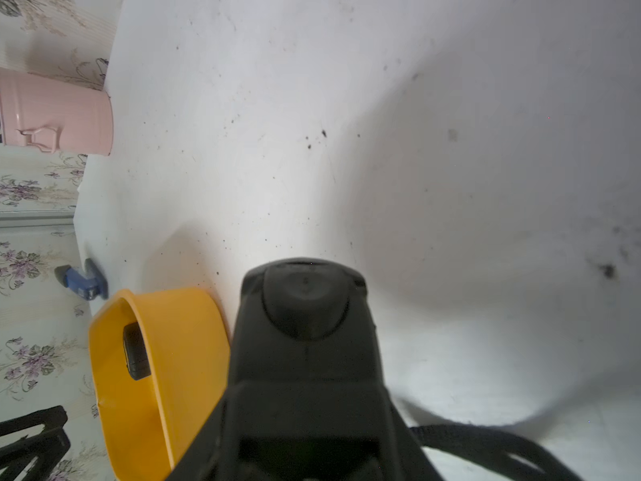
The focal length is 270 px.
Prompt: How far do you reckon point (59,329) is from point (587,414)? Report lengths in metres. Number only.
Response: 0.891

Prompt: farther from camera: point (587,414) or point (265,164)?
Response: point (265,164)

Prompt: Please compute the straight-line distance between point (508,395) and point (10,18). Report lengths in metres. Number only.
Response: 0.599

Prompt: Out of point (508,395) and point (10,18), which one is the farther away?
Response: point (10,18)

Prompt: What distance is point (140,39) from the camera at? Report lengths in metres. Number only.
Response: 0.288

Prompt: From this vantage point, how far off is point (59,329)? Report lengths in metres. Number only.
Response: 0.599

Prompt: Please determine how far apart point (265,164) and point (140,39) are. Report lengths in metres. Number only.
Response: 0.261

